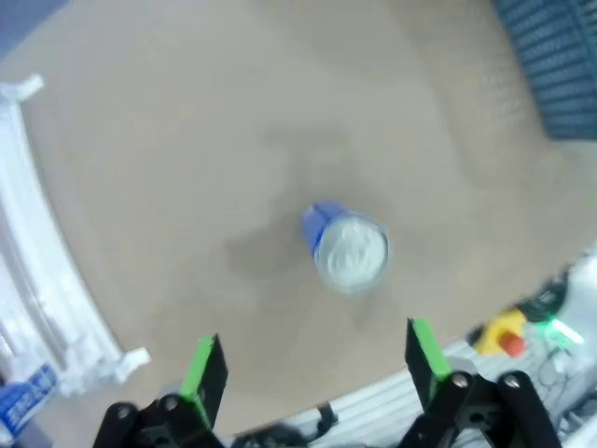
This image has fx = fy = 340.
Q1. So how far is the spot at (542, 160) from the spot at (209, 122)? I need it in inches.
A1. That's roughly 16 inches.

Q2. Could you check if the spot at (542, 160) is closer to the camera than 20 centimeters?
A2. No

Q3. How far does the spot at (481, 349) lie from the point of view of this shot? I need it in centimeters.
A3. 50 centimeters, roughly.

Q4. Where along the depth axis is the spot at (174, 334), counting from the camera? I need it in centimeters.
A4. The camera is 36 centimeters from the spot at (174, 334).

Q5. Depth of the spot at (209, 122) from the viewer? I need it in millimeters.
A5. Depth: 316 millimeters.

